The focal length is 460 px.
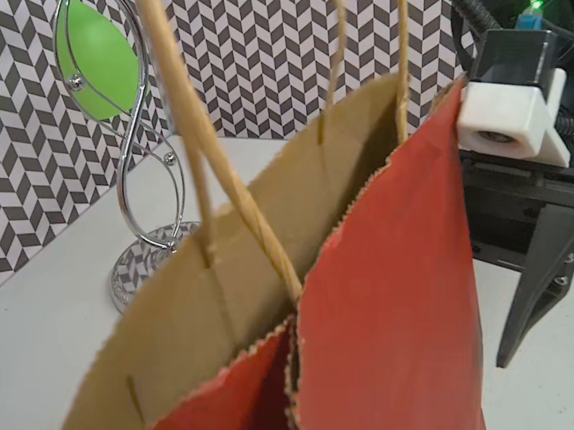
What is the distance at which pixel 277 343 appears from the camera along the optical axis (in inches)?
3.61

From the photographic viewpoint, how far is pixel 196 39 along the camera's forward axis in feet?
2.569

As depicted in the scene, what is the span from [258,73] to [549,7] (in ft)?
1.920

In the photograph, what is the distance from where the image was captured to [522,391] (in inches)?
14.72

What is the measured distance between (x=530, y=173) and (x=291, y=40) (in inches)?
22.13

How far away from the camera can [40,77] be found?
58.4cm

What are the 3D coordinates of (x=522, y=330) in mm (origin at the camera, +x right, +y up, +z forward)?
(111, -50, 223)

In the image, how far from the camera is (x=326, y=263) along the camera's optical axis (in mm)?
106

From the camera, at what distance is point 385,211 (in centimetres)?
12.9

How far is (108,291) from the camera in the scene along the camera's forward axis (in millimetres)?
515

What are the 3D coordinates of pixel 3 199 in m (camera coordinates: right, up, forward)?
(-0.341, 0.016, 0.551)

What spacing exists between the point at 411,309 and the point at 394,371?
1.9cm

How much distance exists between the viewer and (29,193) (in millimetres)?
586

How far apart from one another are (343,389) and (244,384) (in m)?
0.033

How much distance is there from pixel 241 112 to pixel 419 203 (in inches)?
28.52

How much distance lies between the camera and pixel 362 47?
2.347 ft

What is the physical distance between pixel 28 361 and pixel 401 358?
16.91 inches

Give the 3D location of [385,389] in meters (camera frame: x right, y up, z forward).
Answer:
(0.028, -0.046, 0.135)
